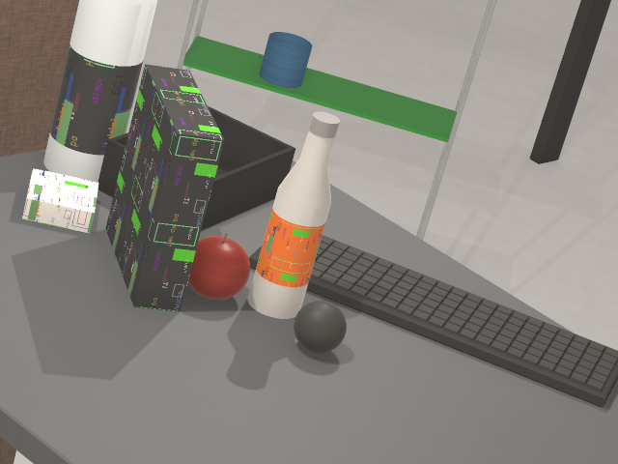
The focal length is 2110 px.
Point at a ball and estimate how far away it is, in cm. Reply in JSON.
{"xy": [320, 327], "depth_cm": 223.0}
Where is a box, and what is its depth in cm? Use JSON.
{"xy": [163, 188], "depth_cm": 219.4}
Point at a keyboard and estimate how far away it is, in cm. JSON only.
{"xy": [463, 321], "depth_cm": 238.8}
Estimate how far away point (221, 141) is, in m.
2.186
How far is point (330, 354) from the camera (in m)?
2.271
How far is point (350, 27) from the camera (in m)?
6.176
